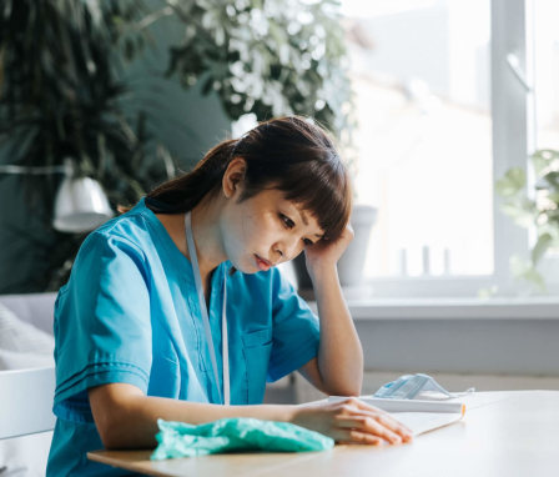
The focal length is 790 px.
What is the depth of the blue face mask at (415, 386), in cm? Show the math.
Endpoints: (373, 395), (456, 393)
Real size ~ 13.1 cm
Size in the image = sqrt((456 - 373)**2 + (395 - 393)**2) = 83 px
Distance = focal length * real size / size in the image = 790 * 13.1 / 83 = 124.7 cm
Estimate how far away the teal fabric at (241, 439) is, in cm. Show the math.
Endpoints: (156, 441), (329, 438)
Real size ~ 19.1 cm
Size in the image = sqrt((329 - 156)**2 + (441 - 438)**2) = 173 px
Distance = focal length * real size / size in the image = 790 * 19.1 / 173 = 87.2 cm
